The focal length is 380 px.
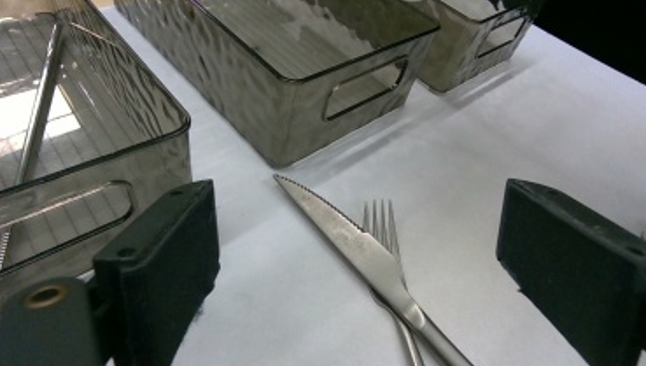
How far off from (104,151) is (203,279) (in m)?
0.200

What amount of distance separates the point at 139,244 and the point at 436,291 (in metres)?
0.197

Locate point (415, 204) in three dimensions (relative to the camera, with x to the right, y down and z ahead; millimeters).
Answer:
(66, 15, 269)

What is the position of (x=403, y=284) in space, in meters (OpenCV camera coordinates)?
(0.046, 0.058, 0.217)

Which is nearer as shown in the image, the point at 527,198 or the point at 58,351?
the point at 58,351

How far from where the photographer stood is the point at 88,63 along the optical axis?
0.298 metres

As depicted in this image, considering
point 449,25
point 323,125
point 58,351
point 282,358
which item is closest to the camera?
point 58,351

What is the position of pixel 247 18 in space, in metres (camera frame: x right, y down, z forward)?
(-0.077, -0.168, 0.385)

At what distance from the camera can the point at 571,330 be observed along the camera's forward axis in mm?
76

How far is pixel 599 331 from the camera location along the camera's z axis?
0.070 m

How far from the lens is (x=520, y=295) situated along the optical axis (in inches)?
9.31

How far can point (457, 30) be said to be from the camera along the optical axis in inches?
12.46

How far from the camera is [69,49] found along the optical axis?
0.303 meters

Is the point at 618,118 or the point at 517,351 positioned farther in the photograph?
the point at 618,118

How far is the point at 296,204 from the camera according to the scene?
25.2cm

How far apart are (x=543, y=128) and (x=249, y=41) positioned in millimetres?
293

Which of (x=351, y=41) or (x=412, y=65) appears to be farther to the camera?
(x=351, y=41)

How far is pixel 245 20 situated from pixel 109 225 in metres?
0.270

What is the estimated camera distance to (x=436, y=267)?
0.239 meters

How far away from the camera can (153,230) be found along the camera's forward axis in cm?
7.3

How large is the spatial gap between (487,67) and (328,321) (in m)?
0.326

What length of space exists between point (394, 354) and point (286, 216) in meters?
0.102

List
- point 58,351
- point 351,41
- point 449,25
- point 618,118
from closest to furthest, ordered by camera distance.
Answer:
point 58,351, point 449,25, point 351,41, point 618,118
